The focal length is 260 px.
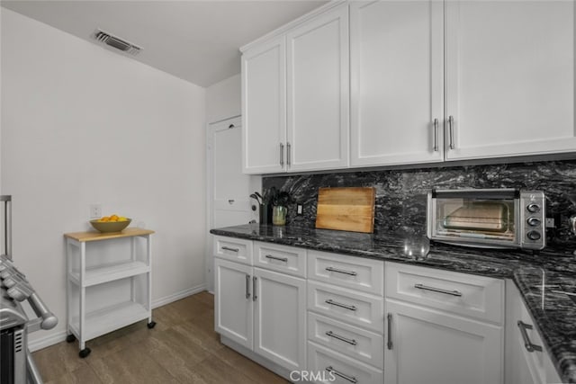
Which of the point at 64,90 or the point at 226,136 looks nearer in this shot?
the point at 64,90

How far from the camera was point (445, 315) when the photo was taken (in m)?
1.14

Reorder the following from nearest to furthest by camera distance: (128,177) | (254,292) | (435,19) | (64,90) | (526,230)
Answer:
(526,230), (435,19), (254,292), (64,90), (128,177)

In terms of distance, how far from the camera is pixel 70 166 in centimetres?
224

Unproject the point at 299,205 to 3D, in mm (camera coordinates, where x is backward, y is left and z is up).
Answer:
(-2344, -101, -121)

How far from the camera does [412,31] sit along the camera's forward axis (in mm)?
1515

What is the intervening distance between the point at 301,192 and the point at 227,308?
3.69 ft

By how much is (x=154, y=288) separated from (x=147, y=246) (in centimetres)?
62

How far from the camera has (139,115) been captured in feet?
8.82

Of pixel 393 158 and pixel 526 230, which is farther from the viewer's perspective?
pixel 393 158

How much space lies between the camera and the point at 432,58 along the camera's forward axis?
57.2 inches

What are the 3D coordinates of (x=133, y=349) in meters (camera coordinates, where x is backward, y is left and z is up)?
(-2.07, 1.22, -1.24)

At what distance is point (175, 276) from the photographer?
9.87ft

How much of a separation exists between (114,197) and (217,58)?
1683 mm

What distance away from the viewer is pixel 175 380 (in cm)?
172

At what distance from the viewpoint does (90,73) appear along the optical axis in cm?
236

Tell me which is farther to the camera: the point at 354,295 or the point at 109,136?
the point at 109,136

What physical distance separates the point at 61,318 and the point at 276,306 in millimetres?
1925

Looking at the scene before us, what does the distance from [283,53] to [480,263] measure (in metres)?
1.89

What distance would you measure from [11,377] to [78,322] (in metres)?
1.87

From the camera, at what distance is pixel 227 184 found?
3.06 metres

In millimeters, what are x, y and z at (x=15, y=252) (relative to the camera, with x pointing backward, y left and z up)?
(-1975, 2055, -455)

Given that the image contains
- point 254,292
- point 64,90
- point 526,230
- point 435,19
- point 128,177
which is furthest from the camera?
point 128,177
